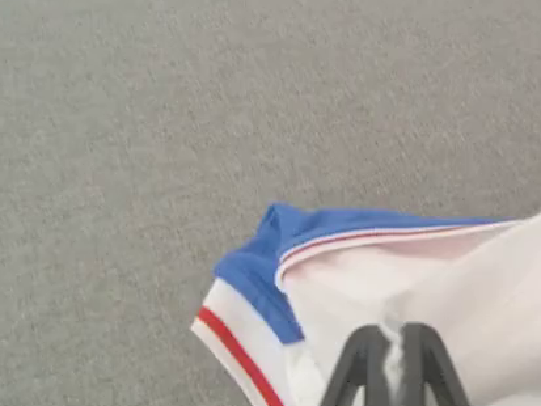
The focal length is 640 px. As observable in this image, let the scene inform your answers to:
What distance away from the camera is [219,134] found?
0.304 meters

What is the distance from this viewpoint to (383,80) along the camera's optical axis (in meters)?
0.320

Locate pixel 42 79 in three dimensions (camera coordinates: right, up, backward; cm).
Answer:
(-10.6, 5.8, -34.2)

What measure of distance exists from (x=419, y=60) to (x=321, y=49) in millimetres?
51

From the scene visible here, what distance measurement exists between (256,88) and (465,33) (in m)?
0.117

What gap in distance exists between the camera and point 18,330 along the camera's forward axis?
0.804ft

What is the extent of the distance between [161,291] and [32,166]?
0.091 meters

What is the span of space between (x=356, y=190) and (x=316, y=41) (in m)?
0.106

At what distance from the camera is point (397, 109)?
12.00 inches

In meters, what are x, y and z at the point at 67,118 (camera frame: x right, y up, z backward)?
(-0.089, 0.037, -0.320)

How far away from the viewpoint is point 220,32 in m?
0.358

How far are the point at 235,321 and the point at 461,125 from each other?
14.5 cm

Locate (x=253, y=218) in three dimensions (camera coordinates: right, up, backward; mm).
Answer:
(-6, -6, -269)

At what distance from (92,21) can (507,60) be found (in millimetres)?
220

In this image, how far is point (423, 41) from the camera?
33.8 centimetres

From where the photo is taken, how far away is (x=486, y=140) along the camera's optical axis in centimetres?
28.7

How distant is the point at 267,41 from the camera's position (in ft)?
1.142

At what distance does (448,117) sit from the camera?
298 millimetres
